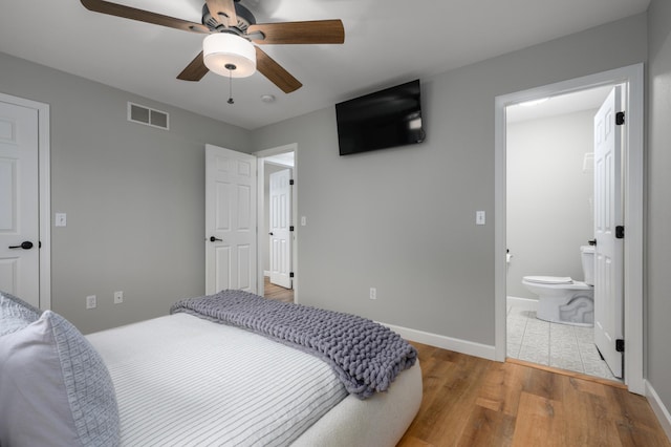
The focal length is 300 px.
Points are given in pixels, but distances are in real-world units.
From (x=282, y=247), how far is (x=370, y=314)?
2.58 m

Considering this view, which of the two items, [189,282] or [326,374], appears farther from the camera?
[189,282]

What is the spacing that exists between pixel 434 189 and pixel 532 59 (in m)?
1.20

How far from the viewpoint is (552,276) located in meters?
3.80

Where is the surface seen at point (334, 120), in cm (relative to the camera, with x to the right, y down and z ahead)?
(-1, -117, 341)

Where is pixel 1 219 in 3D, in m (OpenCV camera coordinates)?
(-2.60, -0.03, 2.35)

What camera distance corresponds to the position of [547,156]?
12.7 ft

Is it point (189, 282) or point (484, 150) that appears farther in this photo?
point (189, 282)

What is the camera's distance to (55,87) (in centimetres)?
262

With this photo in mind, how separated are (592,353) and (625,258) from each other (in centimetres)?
106

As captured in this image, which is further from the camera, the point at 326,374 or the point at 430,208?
the point at 430,208

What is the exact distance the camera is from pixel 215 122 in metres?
3.86

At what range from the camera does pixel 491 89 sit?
97.4 inches

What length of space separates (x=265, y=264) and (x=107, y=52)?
14.5 feet

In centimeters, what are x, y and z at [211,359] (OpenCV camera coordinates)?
(-50, 55, 122)

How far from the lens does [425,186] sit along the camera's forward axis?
2805 millimetres

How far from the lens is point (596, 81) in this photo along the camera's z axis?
6.81ft

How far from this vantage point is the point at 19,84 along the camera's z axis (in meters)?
2.46

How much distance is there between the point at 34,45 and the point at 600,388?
4.70 meters

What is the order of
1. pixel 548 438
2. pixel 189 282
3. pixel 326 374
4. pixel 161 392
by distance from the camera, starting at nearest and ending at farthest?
1. pixel 161 392
2. pixel 326 374
3. pixel 548 438
4. pixel 189 282

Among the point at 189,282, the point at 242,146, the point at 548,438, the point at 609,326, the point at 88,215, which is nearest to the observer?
the point at 548,438

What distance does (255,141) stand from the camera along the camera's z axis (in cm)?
428

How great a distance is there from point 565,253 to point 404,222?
7.88 feet
